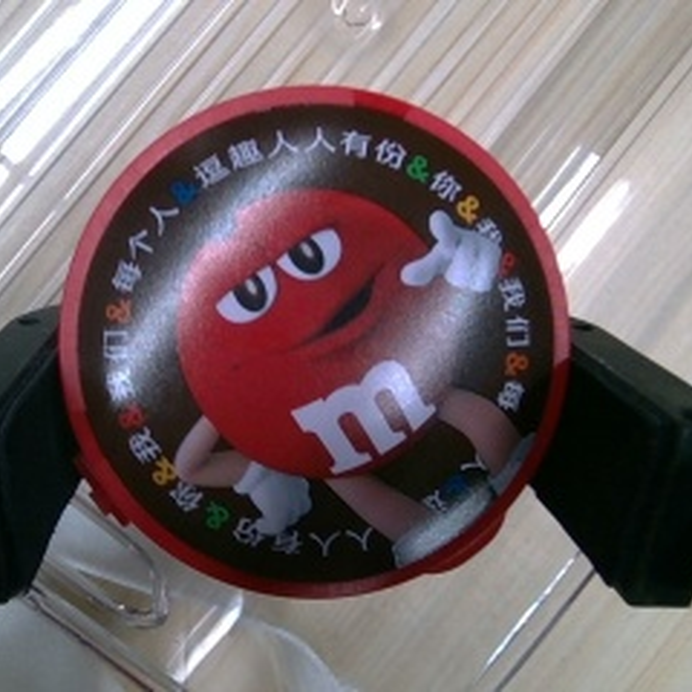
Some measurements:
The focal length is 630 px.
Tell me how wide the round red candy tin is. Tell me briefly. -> 67 mm, roughly.
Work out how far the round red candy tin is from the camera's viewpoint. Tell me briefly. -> That's 81 mm.
